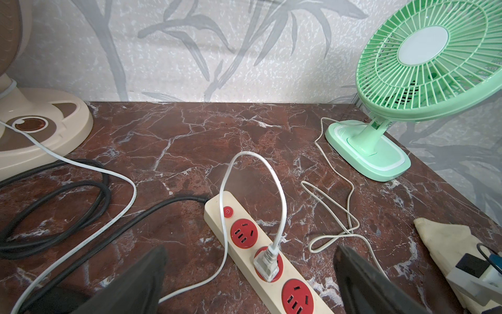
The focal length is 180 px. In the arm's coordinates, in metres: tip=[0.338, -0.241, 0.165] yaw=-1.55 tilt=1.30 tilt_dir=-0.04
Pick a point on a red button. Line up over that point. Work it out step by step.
Red button: at (228, 212)
Going straight down, the gripper lands at: (222, 310)
Error right in the picture ≈ -0.005 m (measured parallel to the ground, though from here the point appears right of the landing spot)
Error up in the picture ≈ 0.097 m
Picture right, in the arm's axes = (cos(yaw), sin(yaw)) = (cos(-1.55), sin(-1.55)) = (0.021, -1.000)
Picture up, in the arm's axes = (-sin(yaw), cos(yaw)) = (1.000, 0.021)
Move = error right · picture right + error up · picture up = -0.005 · (0.021, -1.000) + 0.097 · (1.000, 0.021) = (0.097, 0.007) m
Target = tip + move = (0.338, -0.241) + (0.097, 0.007) = (0.435, -0.234) m
Length of the move = √(0.097² + 0.007²) = 0.097 m
Lined up already (within 0.02 m)? 0.097 ≥ 0.02, so no
